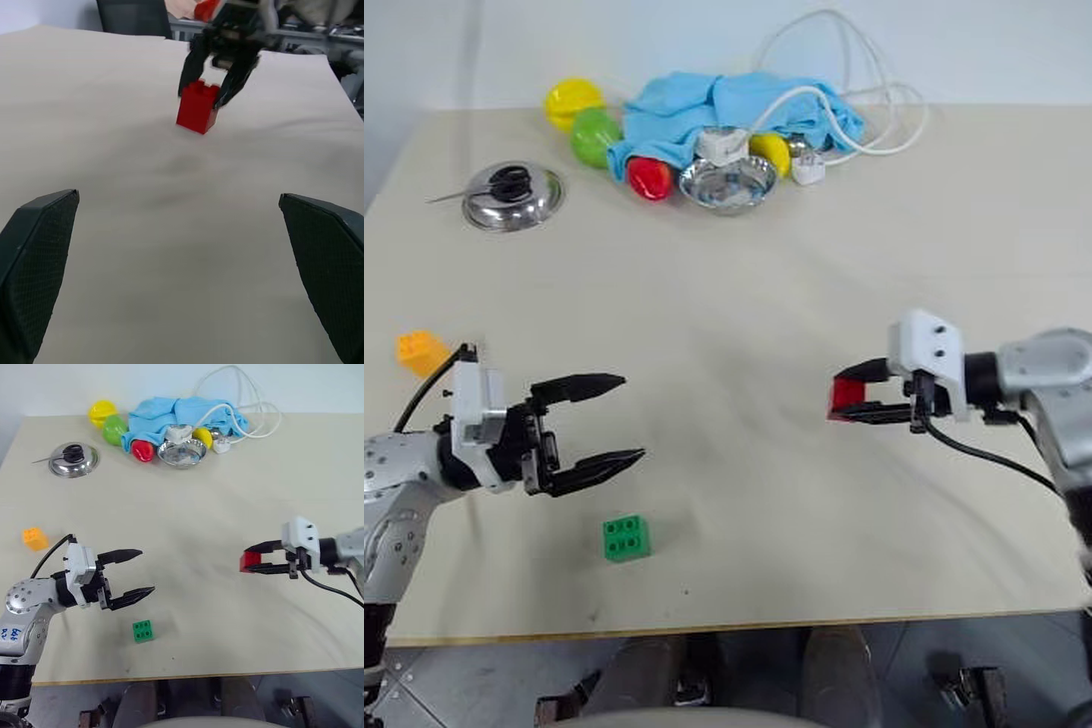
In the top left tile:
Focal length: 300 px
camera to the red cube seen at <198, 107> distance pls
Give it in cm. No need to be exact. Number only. 34
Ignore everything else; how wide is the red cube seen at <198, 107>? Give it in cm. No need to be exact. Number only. 4
